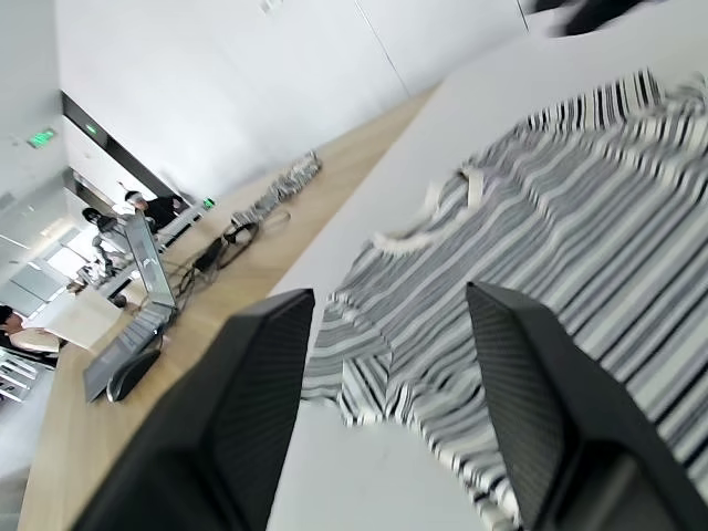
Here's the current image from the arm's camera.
(1) How far is the spot at pixel (x=258, y=222) located from the shirt @ (x=552, y=221)? Round it.
Solution: About 34 inches
(2) How far are the spot at pixel (x=476, y=495) and the spot at pixel (x=437, y=218) from each other? Round it.
Solution: About 12 inches
(3) The spot at pixel (x=476, y=495) vs the shirt @ (x=552, y=221), which is nearer the lens?
Solution: The spot at pixel (x=476, y=495)
